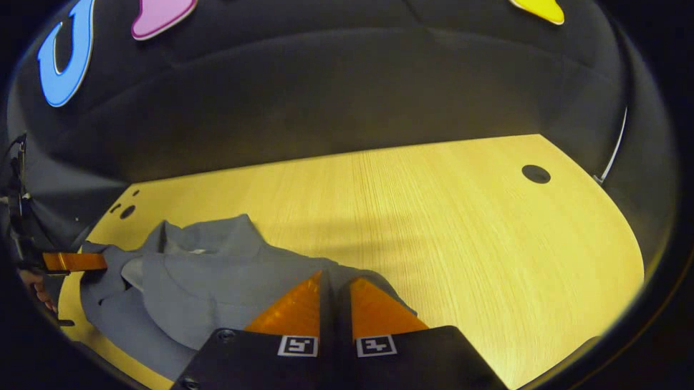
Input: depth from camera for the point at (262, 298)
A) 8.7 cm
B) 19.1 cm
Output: B
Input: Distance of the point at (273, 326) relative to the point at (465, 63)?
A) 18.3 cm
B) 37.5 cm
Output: B
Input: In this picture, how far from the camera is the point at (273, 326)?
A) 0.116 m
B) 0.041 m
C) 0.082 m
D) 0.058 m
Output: C
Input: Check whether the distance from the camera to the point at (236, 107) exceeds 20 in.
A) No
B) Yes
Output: A
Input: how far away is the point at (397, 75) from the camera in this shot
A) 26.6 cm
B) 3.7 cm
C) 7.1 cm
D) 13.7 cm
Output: A
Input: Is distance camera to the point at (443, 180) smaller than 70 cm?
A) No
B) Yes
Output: B
